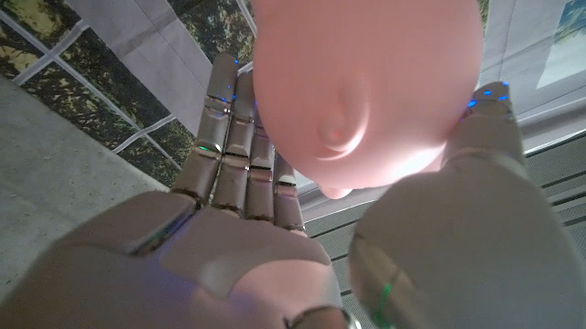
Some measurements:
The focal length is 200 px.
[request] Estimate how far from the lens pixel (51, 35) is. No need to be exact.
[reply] 15 in or so.
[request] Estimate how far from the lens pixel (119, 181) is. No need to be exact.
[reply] 23 in or so.
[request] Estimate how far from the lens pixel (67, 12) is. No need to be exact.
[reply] 14 in or so.
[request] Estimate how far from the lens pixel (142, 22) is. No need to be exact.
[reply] 15 in or so.
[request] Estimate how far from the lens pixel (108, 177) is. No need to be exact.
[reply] 22 in or so.
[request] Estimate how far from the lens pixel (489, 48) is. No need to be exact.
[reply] 19 in or so.
